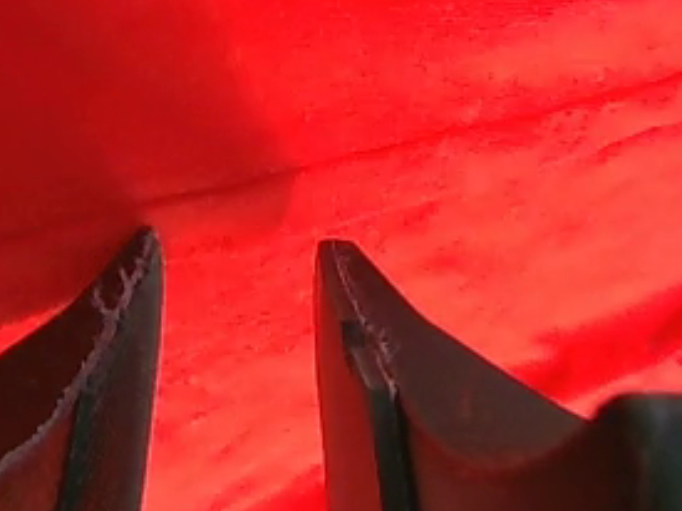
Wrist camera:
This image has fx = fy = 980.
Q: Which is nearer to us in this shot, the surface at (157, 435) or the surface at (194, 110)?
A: the surface at (194, 110)
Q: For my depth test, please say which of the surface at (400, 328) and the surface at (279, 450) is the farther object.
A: the surface at (279, 450)
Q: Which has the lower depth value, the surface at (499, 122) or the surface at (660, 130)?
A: the surface at (499, 122)
